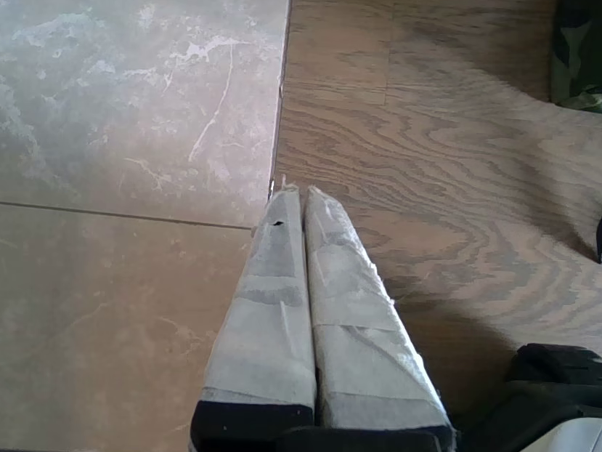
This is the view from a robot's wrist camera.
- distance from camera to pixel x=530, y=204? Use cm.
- 61.4 centimetres
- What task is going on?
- No clear task is going on, as the closed gripper is just pointing at the floor with nothing held.
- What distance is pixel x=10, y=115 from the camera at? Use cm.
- 55.6 centimetres
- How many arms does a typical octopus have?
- A typical octopus has eight arms.
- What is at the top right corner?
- It is something with a green camouflage pattern, only partly in view.
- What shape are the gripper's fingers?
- They are long and tapered, getting narrower towards their tips.
